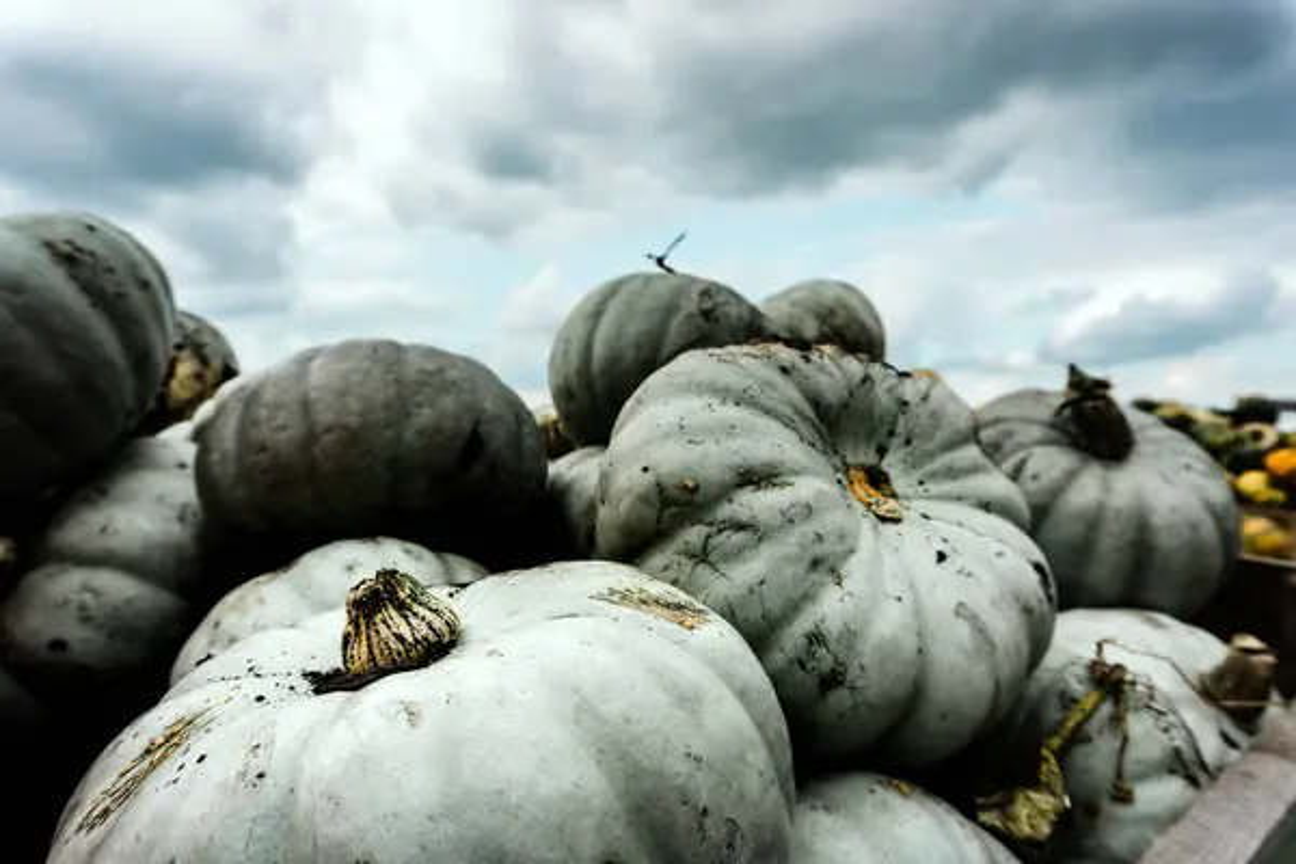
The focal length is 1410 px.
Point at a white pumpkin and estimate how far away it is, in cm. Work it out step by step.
Location: (834, 543)
Edges: (649, 379), (1016, 698)
Span in the image = sqrt((1016 - 649)**2 + (698 - 379)**2) = 486 px
Real span ~ 31.4 cm
Depth = focal length * real span / span in the image = 1410 * 31.4 / 486 = 91.1 cm
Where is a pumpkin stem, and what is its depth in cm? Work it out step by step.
Location: (389, 631)
Edges: (312, 685), (441, 599)
Span in the image = sqrt((441 - 312)**2 + (685 - 599)**2) = 155 px
Real span ~ 8.1 cm
Depth = focal length * real span / span in the image = 1410 * 8.1 / 155 = 73.7 cm
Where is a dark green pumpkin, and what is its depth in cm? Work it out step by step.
Location: (372, 448)
Edges: (199, 452), (541, 443)
Span in the image = sqrt((541 - 199)**2 + (452 - 443)**2) = 342 px
Real span ~ 25.4 cm
Depth = focal length * real span / span in the image = 1410 * 25.4 / 342 = 104.7 cm
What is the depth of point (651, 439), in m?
0.924
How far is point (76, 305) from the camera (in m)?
1.048
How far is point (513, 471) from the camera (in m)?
1.100
